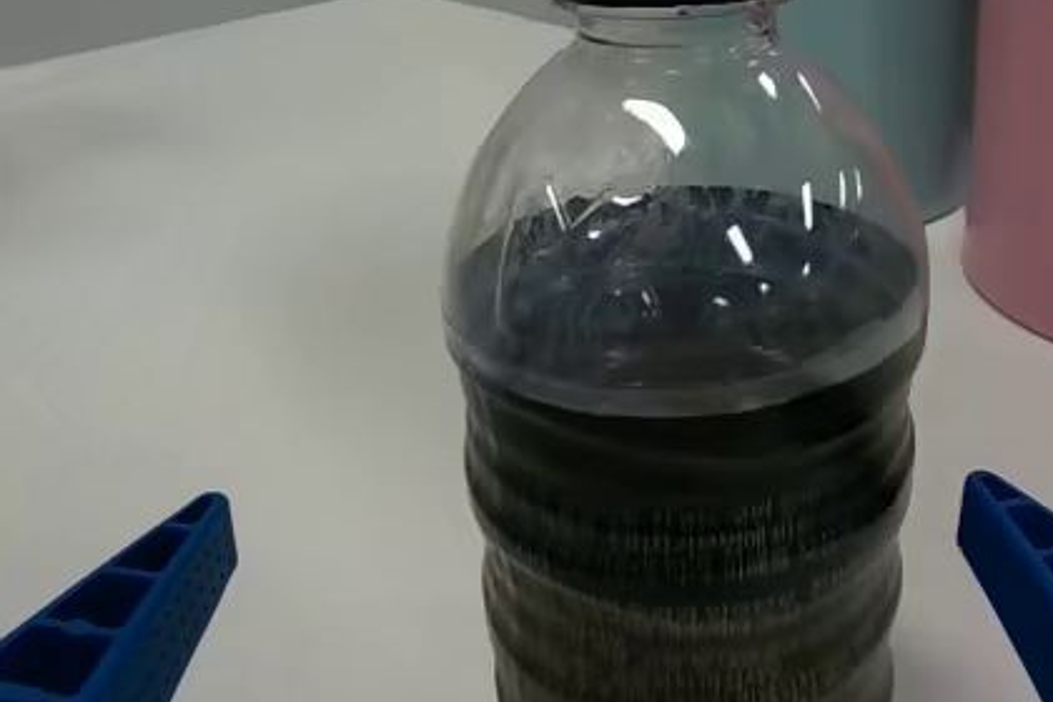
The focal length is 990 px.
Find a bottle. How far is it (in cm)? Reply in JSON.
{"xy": [688, 334], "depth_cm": 11.3}
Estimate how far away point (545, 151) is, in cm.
12.3
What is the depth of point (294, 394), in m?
0.338
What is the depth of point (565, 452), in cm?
12.1
